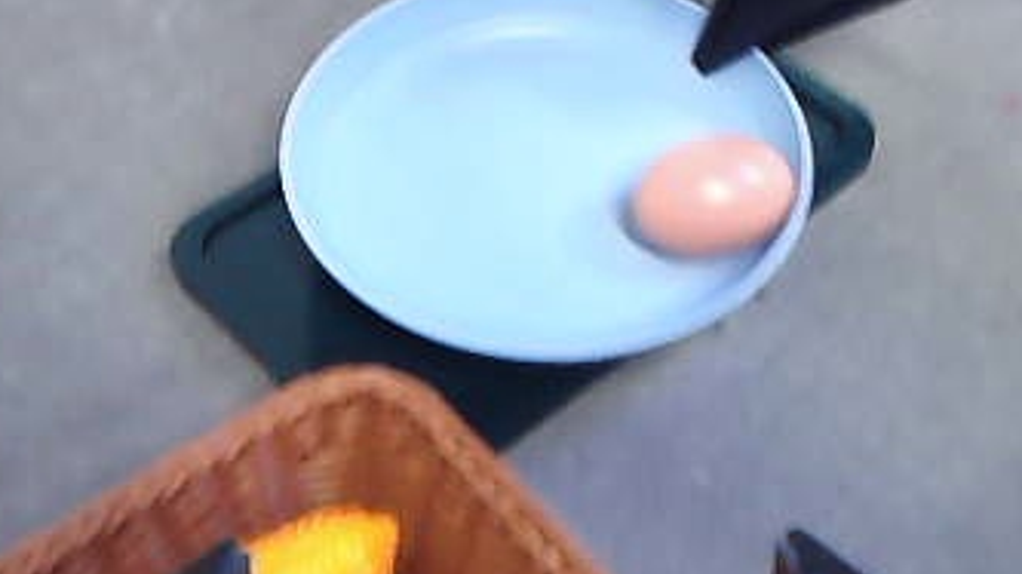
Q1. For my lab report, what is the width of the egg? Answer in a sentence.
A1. The physical width of the egg comes out to 6.5 centimetres.

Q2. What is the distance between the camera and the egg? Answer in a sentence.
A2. The distance from the camera to the egg comes out to 54.3 centimetres.

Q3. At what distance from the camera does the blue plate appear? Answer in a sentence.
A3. The blue plate is at a depth of 60.6 centimetres.

